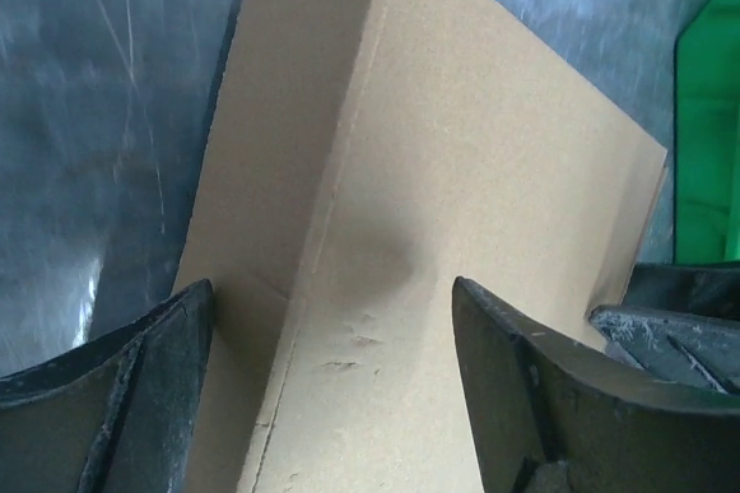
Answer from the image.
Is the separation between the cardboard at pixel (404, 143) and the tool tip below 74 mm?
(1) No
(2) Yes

2

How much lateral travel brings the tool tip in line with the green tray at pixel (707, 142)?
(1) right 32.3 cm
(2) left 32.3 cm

1

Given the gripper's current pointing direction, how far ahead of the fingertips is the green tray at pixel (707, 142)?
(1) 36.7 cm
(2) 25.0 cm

2

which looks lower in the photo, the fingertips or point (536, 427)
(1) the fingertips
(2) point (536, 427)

2

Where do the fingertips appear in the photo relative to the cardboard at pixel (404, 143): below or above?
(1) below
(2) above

1

